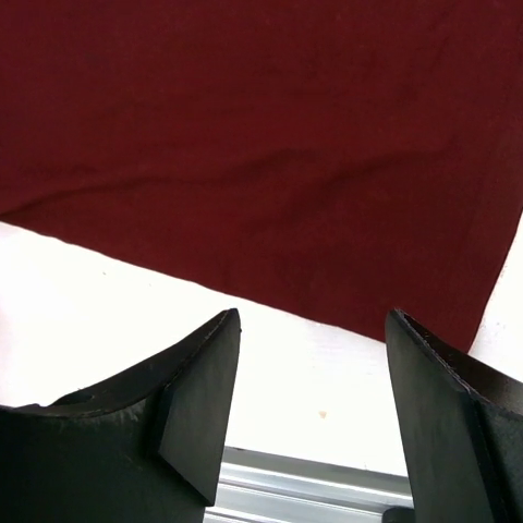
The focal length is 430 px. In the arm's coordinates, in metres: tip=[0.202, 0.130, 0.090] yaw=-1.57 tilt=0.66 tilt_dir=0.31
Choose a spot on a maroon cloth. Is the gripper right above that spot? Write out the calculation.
Maroon cloth: at (318, 160)
Going straight down, the gripper lands at: (349, 264)
Error right in the image ≈ -0.016 m
Error up in the image ≈ 0.053 m
Image right, in the arm's axes = (cos(yaw), sin(yaw)) = (cos(-1.57), sin(-1.57)) = (0.001, -1.000)
Image up, in the arm's axes = (-sin(yaw), cos(yaw)) = (1.000, 0.001)
Move = error right × image right + error up × image up = -0.016 × (0.001, -1.000) + 0.053 × (1.000, 0.001) = (0.053, 0.016) m
Target = tip + move = (0.202, 0.130) + (0.053, 0.016) = (0.255, 0.146) m
Length of the move = √(0.053² + 0.016²) = 0.055 m
Lined up (within 0.02 m)? 0.055 ≥ 0.02, so no
